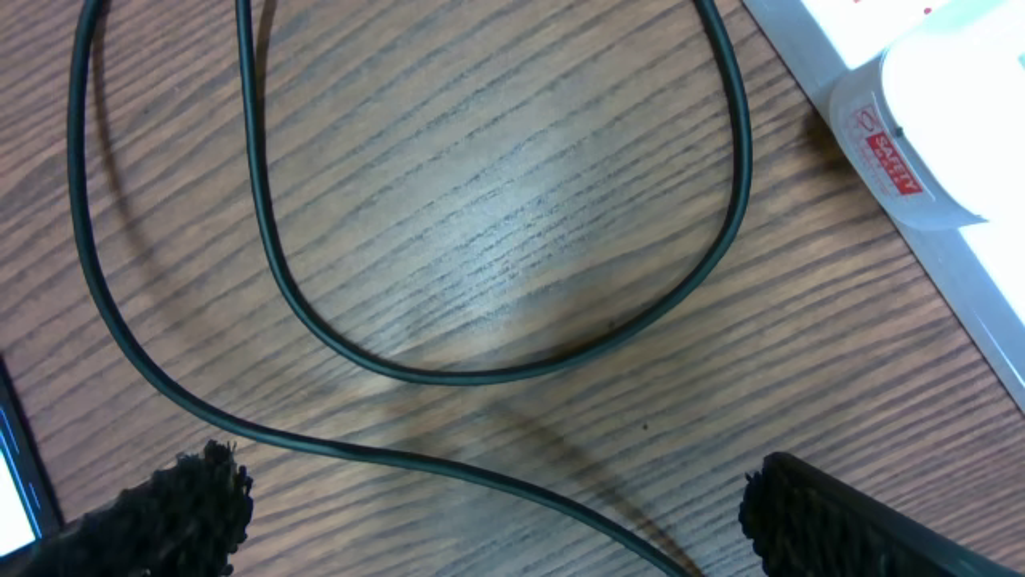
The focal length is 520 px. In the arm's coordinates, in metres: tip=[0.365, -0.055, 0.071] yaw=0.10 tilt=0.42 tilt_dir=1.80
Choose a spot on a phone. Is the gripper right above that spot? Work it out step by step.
Phone: at (29, 513)
Going straight down, the gripper lands at: (521, 386)
Error right in the image: about -0.171 m
Error up in the image: about -0.048 m
Image right, in the arm's axes = (cos(yaw), sin(yaw)) = (cos(0.10), sin(0.10)) = (0.995, 0.100)
Image up, in the arm's axes = (-sin(yaw), cos(yaw)) = (-0.100, 0.995)
Move = error right * image right + error up * image up = -0.171 * (0.995, 0.100) + (-0.048) * (-0.100, 0.995) = (-0.165, -0.065) m
Goal = tip + move = (0.365, -0.055) + (-0.165, -0.065) = (0.200, -0.120) m
Length of the move = sqrt((-0.165)^2 + (-0.065)^2) = 0.177 m
Lined up (within 0.02 m)? 0.177 >= 0.02, so no
